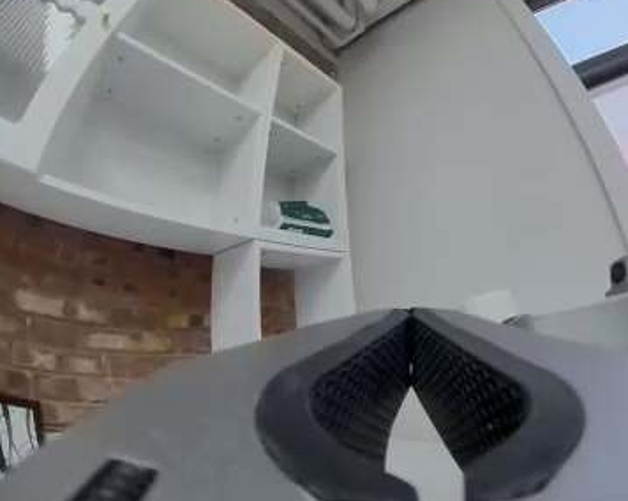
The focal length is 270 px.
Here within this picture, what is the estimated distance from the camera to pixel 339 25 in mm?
1189

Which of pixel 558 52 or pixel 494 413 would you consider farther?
pixel 558 52

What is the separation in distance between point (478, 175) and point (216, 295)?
92.7 centimetres

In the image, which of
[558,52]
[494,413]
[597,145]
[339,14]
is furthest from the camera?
[339,14]

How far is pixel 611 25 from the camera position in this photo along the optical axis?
465 mm

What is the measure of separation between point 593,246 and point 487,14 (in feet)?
3.94

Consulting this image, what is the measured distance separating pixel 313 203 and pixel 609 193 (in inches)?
38.50

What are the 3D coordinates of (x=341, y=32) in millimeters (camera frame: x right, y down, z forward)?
(72, -1270, 1255)

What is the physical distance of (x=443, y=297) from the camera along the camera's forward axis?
2.970 ft

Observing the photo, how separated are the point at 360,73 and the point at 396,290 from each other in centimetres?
128.0

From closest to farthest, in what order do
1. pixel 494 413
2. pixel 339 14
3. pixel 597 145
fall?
pixel 494 413
pixel 597 145
pixel 339 14

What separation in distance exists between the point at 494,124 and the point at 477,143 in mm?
107

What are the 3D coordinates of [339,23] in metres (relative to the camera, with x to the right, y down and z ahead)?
(0.051, -1.253, 1.168)

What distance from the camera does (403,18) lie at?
1168 mm

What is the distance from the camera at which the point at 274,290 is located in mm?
1008

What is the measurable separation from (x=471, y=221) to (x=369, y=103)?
35.07 inches

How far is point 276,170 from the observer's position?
3.222 feet

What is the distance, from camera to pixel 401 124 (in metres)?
1.10

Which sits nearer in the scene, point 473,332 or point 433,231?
point 473,332

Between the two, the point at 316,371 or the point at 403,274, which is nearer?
the point at 316,371

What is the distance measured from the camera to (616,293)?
0.12m

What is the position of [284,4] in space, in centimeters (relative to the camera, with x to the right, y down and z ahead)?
(-27.9, -131.8, 113.5)

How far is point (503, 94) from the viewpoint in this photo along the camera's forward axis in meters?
0.73
